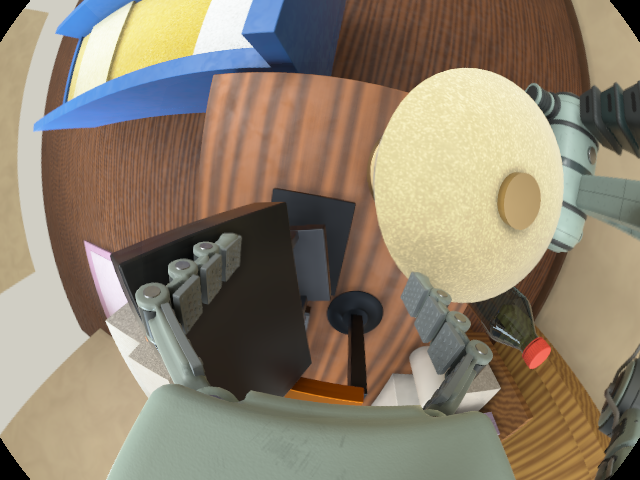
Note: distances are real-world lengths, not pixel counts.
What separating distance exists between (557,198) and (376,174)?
6.29 inches

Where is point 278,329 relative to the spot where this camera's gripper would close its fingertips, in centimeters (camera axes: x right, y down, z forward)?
(-4.4, 6.7, 5.6)

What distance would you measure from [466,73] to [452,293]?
0.598 feet

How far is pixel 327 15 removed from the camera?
41.6cm

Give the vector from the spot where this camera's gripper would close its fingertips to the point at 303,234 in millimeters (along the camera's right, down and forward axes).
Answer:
(-25, -27, 143)

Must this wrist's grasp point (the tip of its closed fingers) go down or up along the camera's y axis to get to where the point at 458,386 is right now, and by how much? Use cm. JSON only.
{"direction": "down", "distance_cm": 3.3}

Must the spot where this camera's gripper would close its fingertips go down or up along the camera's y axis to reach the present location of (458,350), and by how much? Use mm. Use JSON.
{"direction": "down", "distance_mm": 31}

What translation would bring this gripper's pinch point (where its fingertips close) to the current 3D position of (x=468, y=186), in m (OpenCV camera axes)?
(0.090, -0.053, -0.028)

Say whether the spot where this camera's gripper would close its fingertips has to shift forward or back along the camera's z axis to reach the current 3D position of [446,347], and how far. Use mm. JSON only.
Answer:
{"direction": "back", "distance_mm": 59}

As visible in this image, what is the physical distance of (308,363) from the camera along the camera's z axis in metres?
0.260

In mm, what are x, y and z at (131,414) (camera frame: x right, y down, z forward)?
(-1972, 1826, 1257)

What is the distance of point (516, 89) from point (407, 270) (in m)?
0.188

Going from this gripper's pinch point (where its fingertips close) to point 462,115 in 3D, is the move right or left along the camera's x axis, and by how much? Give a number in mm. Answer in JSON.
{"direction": "right", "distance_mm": 90}

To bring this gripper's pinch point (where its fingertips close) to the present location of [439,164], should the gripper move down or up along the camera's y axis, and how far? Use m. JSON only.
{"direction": "up", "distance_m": 0.067}

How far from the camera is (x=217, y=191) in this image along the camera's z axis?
0.388m

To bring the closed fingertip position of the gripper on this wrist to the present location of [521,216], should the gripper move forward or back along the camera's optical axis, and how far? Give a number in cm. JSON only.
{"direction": "back", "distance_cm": 3.6}

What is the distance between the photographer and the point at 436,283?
6.59 inches

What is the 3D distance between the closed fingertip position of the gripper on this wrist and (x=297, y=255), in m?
0.158

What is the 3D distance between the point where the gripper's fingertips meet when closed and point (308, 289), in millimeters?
179

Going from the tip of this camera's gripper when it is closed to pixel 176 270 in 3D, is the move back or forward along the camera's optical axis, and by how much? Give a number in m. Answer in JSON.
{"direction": "back", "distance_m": 0.061}
